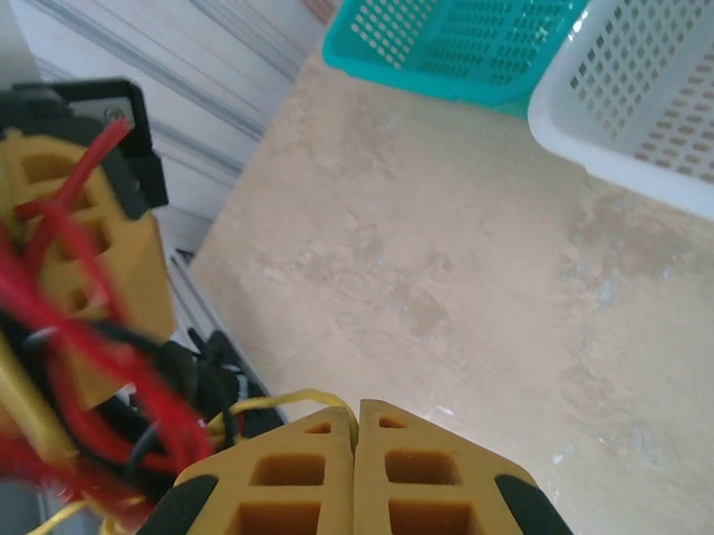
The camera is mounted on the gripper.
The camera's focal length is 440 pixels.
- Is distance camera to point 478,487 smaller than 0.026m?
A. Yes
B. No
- B
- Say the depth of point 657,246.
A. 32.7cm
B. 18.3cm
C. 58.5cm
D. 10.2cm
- A
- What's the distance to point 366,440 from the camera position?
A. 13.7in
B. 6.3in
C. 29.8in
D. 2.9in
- D
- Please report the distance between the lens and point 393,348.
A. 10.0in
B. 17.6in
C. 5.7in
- B
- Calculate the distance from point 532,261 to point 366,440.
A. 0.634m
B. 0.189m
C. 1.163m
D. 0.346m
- D
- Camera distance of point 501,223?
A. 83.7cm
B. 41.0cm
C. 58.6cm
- B
